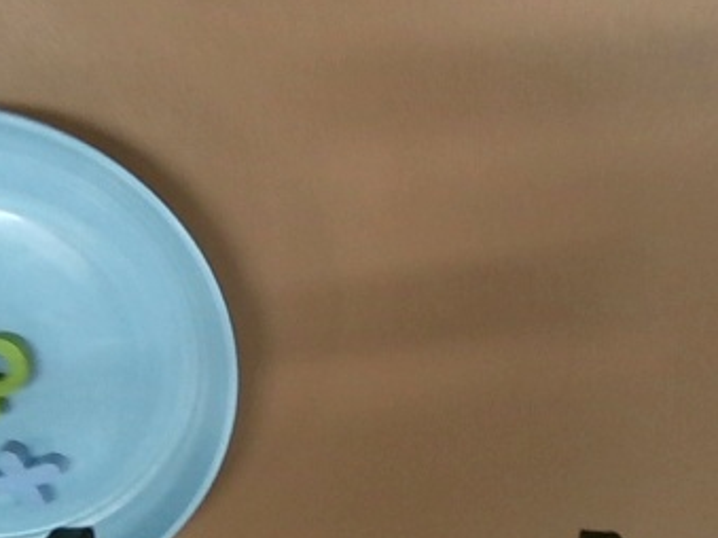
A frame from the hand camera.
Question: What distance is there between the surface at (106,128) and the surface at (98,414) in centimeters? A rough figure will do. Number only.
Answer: 11

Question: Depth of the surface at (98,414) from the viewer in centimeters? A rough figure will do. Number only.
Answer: 33

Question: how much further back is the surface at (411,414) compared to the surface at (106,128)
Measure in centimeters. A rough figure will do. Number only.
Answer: 5

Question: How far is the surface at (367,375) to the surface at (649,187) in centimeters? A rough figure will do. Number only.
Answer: 14

